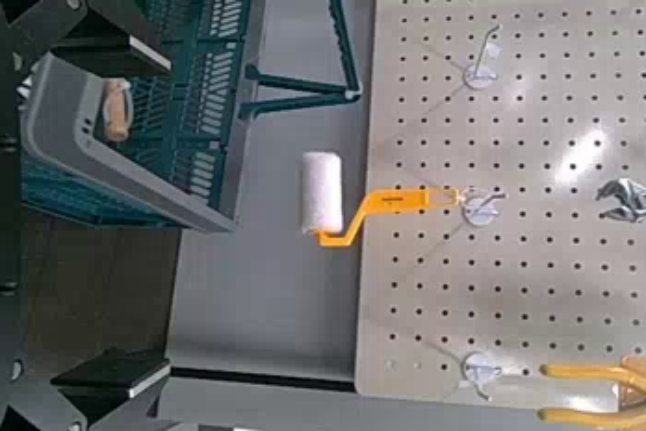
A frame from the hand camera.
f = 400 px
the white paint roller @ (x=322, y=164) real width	3.5 centimeters
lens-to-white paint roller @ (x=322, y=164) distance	38.6 centimeters
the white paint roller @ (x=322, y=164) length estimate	7.5 centimeters
